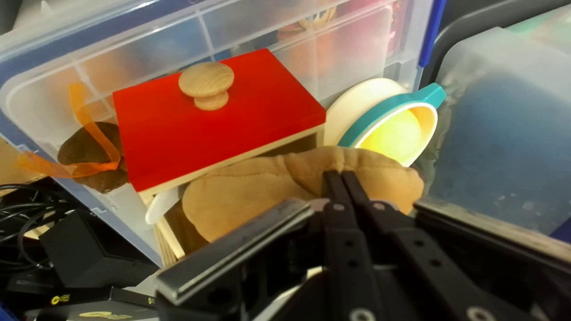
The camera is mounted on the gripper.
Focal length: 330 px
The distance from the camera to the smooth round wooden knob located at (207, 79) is 18.9 cm.
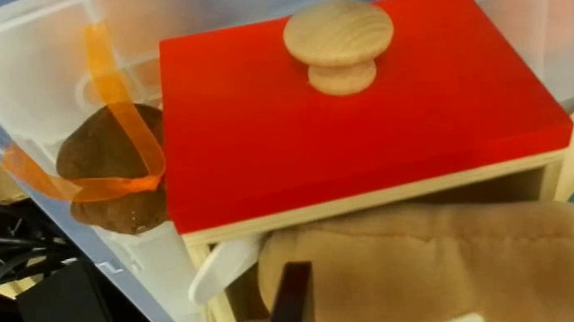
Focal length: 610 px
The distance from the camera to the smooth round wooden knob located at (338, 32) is 17.8 cm.
